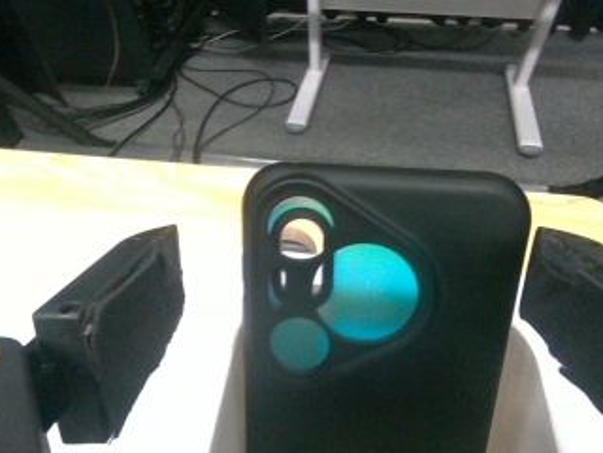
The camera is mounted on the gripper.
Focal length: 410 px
(1) is the matte black phone case located at (x=381, y=310) closer than 8.5 cm to the camera
True or false?
Solution: False
(2) How far is it from the matte black phone case located at (x=381, y=310) over to the point at (x=336, y=55), in cm? Leave out the unit.
Solution: 174.5
(3) From the viewpoint of this shot, is the point at (x=421, y=176) under 5 cm away? True or false?
Solution: False
(4) what depth is the point at (x=577, y=199) at
Give it in cm. Leave out the unit.
Solution: 31.6
(5) How far apart are the point at (x=283, y=236) and the point at (x=421, y=176) in real space, point to point, in cm? Leave out the unit.
Solution: 4.0
(6) Are the camera and the point at (x=283, y=236) separated by more than 6 cm? True or false?
Solution: True
